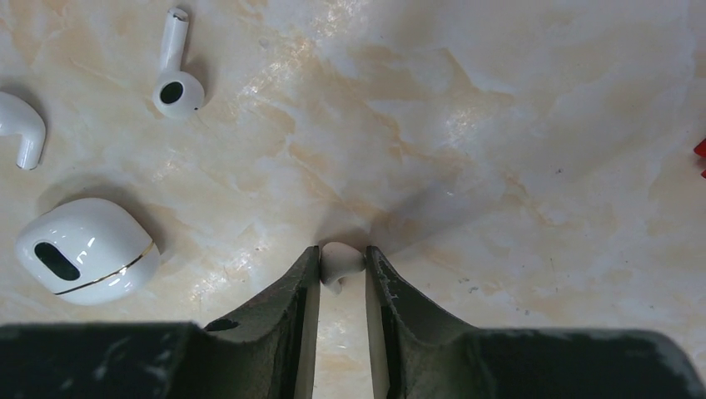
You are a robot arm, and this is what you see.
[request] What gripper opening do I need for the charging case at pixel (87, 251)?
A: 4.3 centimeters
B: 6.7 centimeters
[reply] A
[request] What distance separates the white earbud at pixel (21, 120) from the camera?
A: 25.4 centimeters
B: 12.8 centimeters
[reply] B
